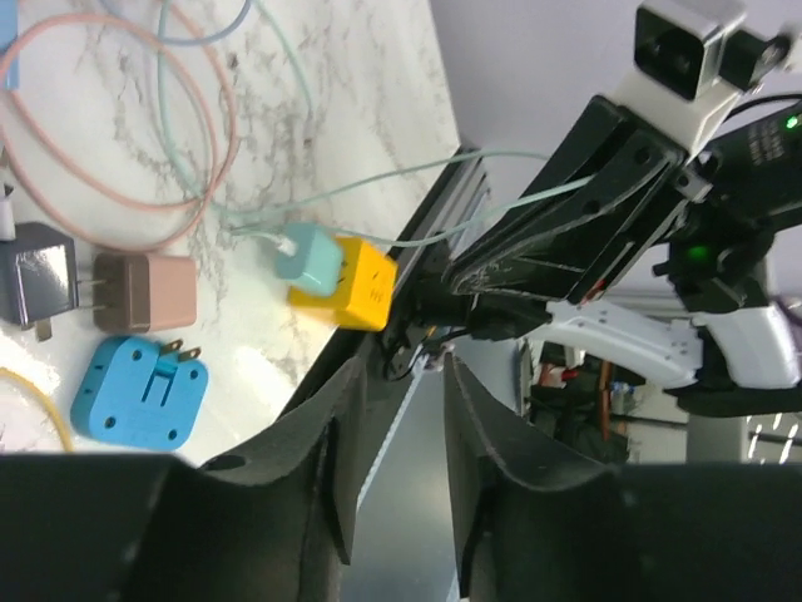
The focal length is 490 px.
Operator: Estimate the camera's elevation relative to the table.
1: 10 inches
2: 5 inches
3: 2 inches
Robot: 1
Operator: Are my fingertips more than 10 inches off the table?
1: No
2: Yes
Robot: 1
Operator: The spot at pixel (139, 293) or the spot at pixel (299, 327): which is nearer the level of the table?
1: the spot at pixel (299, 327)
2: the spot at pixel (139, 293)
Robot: 1
